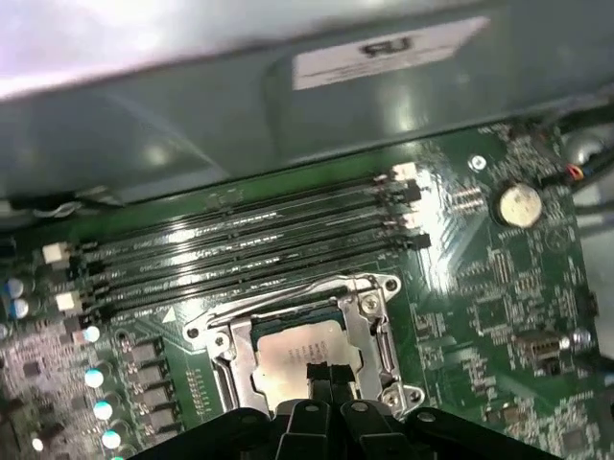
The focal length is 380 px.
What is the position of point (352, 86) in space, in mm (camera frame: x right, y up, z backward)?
(9, 31, -78)

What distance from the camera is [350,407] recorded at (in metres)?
0.117

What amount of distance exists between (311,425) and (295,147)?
0.089m

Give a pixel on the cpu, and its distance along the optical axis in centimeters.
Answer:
[289,354], 17.2 centimeters

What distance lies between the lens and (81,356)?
0.175m

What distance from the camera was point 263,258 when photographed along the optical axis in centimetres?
17.5

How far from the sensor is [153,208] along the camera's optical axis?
173 mm

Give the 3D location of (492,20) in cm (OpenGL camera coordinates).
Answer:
(3.0, 3.5, -6.1)

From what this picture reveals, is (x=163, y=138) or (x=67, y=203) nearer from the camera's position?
(x=163, y=138)

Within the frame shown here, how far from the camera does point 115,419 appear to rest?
0.177 meters

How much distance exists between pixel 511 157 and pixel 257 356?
0.153m

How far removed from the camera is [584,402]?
191mm

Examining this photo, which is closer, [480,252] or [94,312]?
[94,312]

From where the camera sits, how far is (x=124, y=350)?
0.577 ft

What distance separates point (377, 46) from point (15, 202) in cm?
13.6

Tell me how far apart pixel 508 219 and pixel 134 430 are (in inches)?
7.98

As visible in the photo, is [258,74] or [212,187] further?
[212,187]

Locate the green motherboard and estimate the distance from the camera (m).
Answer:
(480, 288), 0.184 m

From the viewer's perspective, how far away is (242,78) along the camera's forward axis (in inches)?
2.40
